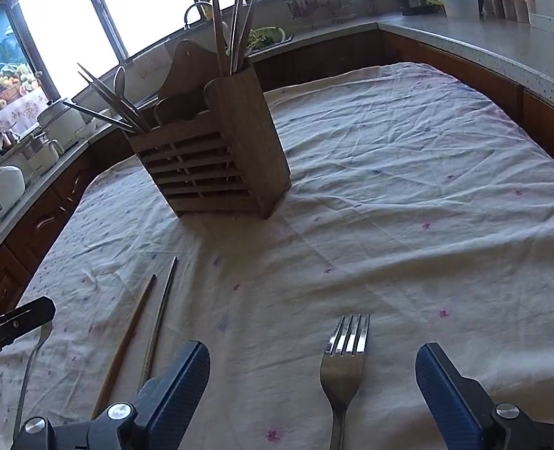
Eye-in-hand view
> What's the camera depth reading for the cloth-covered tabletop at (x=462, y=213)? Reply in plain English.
Approximately 22cm.
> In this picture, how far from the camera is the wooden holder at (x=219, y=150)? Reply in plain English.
Somewhere near 28cm.
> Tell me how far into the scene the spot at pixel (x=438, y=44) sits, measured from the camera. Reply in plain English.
Close to 56cm.
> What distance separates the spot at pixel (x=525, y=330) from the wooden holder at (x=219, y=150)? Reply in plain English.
Approximately 27cm.
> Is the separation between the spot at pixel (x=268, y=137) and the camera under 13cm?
Nope.
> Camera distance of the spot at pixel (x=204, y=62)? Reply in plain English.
Maybe 30cm.
